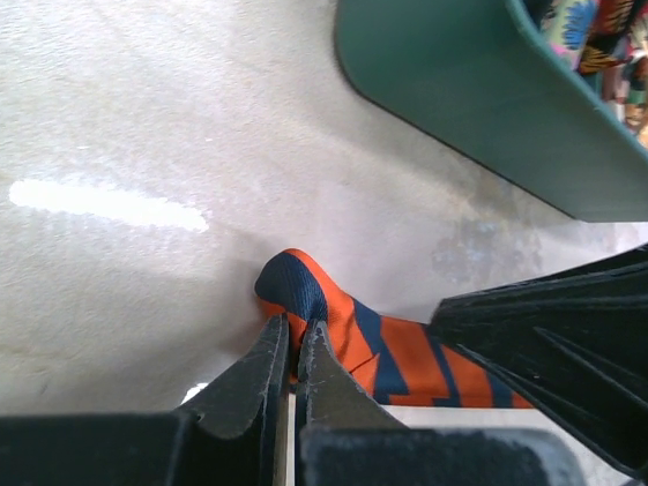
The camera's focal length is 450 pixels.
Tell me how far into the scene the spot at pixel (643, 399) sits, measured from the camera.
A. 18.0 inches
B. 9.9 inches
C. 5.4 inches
C.
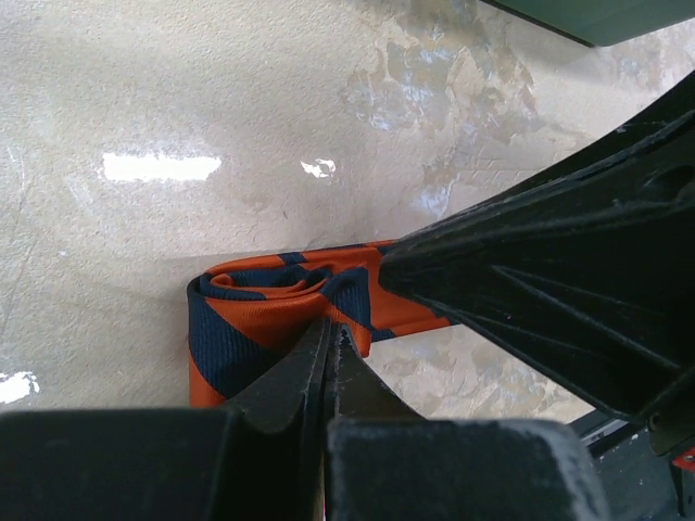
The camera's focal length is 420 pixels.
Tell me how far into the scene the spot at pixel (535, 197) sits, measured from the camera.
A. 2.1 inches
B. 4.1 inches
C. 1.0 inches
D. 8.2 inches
B.
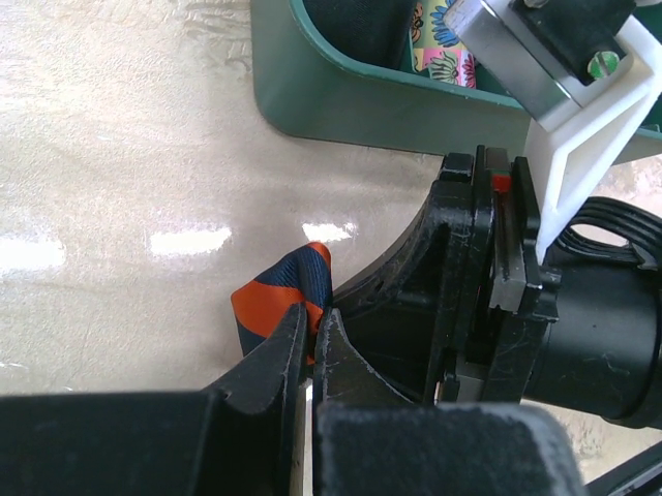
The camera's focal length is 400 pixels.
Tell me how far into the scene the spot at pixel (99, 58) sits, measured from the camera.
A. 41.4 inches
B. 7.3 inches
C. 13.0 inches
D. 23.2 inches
B.
